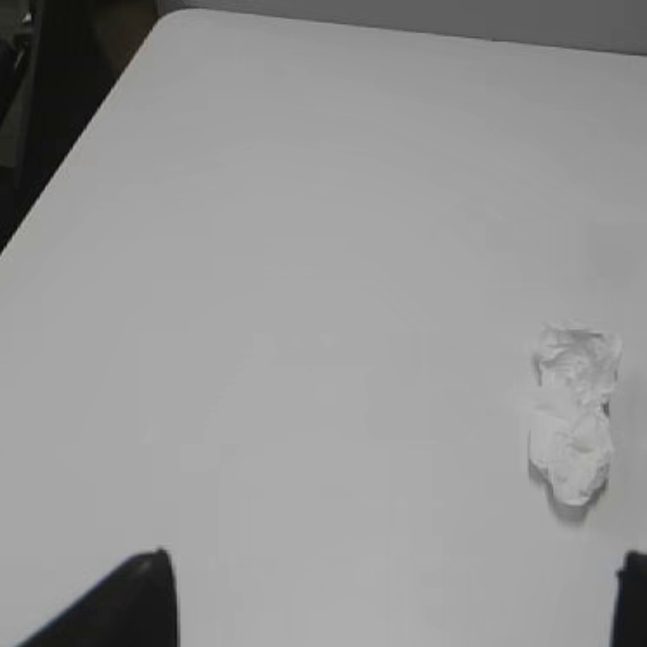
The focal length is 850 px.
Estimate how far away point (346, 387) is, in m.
0.437
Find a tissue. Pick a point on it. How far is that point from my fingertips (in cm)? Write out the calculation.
Where the fingertips would meet: at (391, 612), depth ≈ 12.0 cm
Tissue: at (576, 359), depth ≈ 42.3 cm
Ahead = object depth − fingertip depth = 42.3 − 12.0 = 30.3 cm
Right of the fingertips ≈ 9.8 cm
Down from the fingertips ≈ -4.5 cm
Total distance = √(ahead² + right² + down²) = √(30.3² + 9.8² + (-4.5)²) = 32.2 cm
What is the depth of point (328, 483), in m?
0.401
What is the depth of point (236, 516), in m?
0.389
